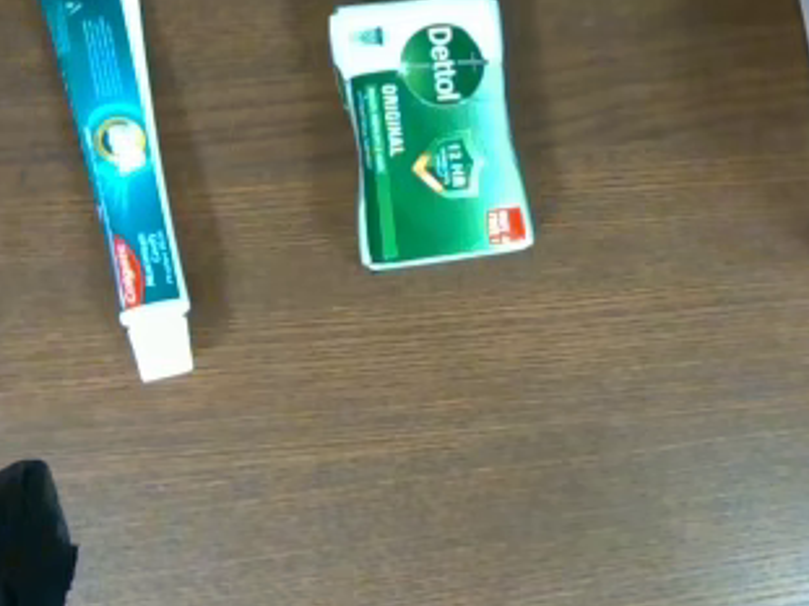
How wide is the green-and-white Dettol pack near (x=417, y=48) where the fingers would close on it (cm)? 4.8 cm
distance camera the green-and-white Dettol pack near (x=417, y=48)
In cm, please. 27.2 cm
Need the green-and-white Dettol pack near (x=417, y=48)'s length. In cm, please. 8.5 cm
